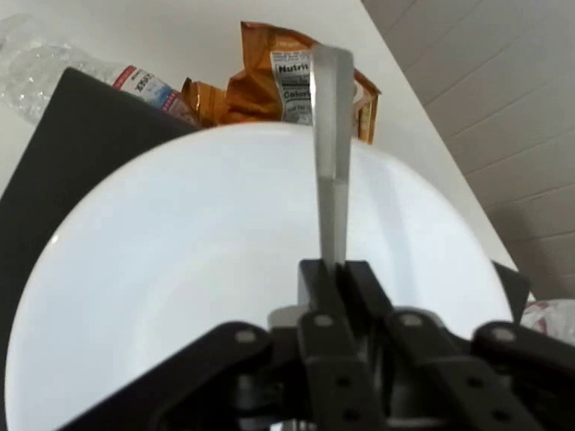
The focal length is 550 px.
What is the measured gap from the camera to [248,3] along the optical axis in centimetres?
44.8

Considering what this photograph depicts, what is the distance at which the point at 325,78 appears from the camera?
0.667 ft

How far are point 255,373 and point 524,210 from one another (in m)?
1.098

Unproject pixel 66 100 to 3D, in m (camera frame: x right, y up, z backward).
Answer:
(-0.080, 0.042, -0.195)

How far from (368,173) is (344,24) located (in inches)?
11.80

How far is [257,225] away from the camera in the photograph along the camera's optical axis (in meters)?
0.197

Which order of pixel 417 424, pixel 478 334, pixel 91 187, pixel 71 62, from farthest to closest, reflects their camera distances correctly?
pixel 71 62 > pixel 91 187 > pixel 478 334 > pixel 417 424

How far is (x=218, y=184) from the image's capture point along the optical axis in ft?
0.626

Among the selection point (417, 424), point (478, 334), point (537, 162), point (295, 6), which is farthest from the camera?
point (537, 162)

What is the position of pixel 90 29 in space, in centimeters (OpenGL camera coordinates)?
(-14.8, 14.0, -41.0)

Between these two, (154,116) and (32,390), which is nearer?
(32,390)

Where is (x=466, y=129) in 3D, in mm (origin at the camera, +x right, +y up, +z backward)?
(349, 167, -1131)

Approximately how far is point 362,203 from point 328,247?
31mm

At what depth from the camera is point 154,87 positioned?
1.168 ft

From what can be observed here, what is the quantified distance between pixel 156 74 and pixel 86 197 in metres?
0.265

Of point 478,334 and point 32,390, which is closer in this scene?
point 478,334

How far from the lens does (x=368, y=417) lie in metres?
0.089

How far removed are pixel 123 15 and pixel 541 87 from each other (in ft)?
2.406

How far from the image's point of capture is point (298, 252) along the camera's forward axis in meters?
0.200

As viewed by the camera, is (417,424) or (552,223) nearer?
(417,424)

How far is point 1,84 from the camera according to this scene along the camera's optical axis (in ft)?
1.257

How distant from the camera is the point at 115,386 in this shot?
18.2 centimetres

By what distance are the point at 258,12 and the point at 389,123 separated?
139 mm
